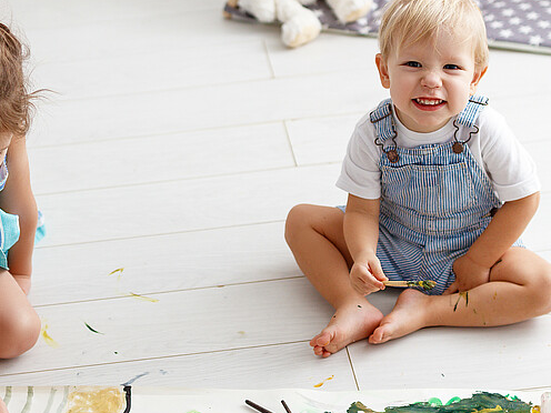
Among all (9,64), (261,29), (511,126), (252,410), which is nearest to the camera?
(9,64)

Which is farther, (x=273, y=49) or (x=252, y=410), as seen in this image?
(x=273, y=49)

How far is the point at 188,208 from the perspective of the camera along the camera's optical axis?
1412 mm

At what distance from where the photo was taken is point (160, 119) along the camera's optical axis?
1.61 meters

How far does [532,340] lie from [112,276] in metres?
0.49

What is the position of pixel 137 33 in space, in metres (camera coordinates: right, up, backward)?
(-0.24, 0.30, -1.84)

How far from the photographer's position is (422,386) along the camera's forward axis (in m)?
1.13

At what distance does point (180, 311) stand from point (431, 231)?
0.30 m

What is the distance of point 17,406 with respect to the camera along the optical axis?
109 centimetres

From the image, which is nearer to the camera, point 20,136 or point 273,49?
point 20,136

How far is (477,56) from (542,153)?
48 centimetres

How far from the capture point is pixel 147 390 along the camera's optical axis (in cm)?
112

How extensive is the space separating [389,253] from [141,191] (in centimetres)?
38

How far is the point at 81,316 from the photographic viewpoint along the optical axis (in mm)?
1233

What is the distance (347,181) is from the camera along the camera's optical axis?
3.84 ft

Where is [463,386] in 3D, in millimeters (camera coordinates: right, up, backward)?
(193, -187, -1130)

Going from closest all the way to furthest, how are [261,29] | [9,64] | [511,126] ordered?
1. [9,64]
2. [511,126]
3. [261,29]

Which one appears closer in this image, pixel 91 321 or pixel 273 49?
pixel 91 321

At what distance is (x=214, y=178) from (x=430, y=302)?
396 mm

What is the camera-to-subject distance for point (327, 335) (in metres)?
1.15

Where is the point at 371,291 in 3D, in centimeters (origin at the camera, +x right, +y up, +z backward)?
(10, -9, -114)

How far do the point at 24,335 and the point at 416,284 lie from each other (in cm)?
44

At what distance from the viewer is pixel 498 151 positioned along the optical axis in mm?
1119
